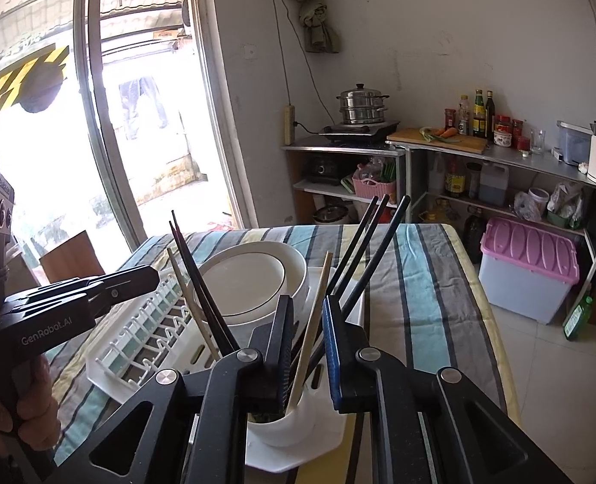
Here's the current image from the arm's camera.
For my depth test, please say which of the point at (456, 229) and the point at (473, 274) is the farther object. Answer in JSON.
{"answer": "point at (456, 229)"}

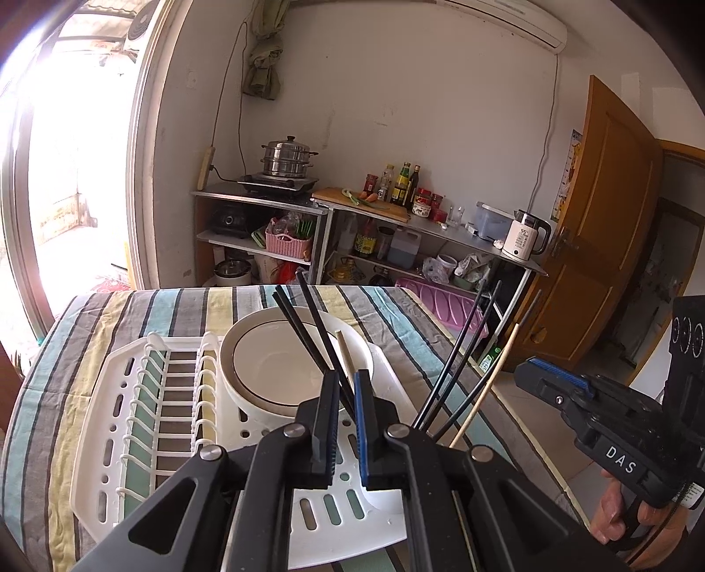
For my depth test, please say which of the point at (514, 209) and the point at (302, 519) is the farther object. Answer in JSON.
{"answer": "point at (514, 209)"}

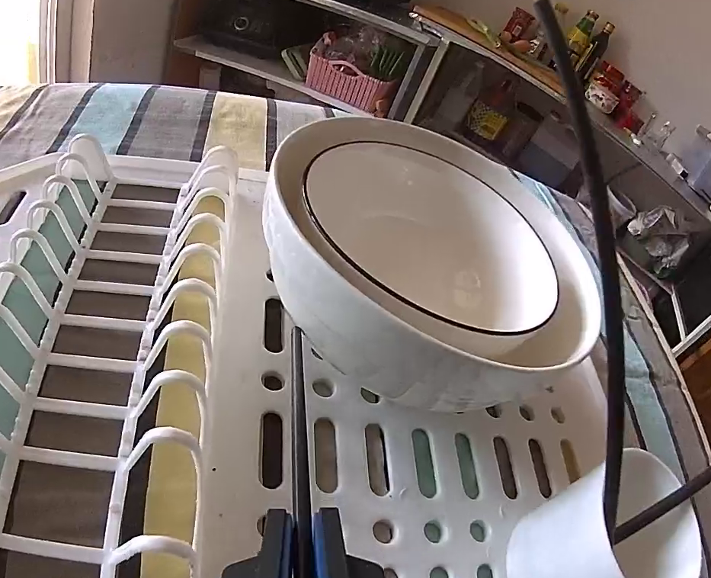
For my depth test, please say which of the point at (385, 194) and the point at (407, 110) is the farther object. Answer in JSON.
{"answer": "point at (407, 110)"}

